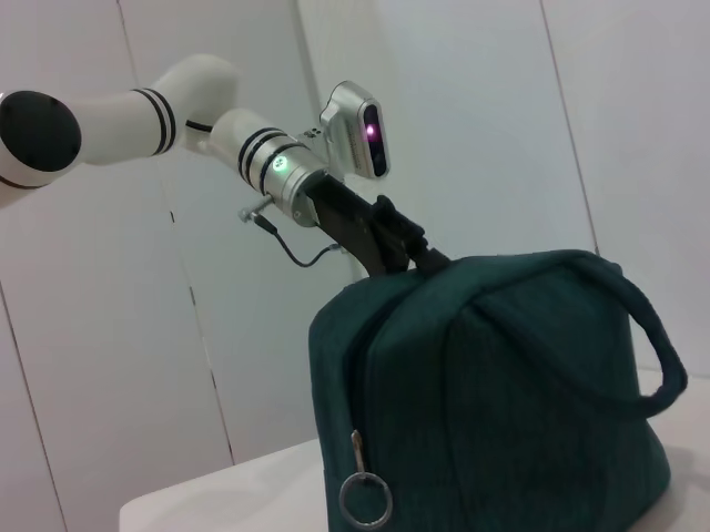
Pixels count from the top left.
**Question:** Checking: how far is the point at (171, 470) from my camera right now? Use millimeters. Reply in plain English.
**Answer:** Seen from the camera, the point at (171, 470) lies at a depth of 1256 millimeters.

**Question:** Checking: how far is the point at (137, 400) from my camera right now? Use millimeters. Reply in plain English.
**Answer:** Seen from the camera, the point at (137, 400) lies at a depth of 1247 millimeters.

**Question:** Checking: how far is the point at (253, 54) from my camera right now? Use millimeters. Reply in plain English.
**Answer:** Seen from the camera, the point at (253, 54) lies at a depth of 1410 millimeters.

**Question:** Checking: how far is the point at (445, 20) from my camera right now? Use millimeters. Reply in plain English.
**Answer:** Seen from the camera, the point at (445, 20) lies at a depth of 896 millimeters.

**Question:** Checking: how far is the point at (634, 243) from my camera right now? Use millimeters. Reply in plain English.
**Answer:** Seen from the camera, the point at (634, 243) lies at a depth of 689 millimeters.

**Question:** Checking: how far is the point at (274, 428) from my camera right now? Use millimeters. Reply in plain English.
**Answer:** Seen from the camera, the point at (274, 428) lies at a depth of 1315 millimeters.

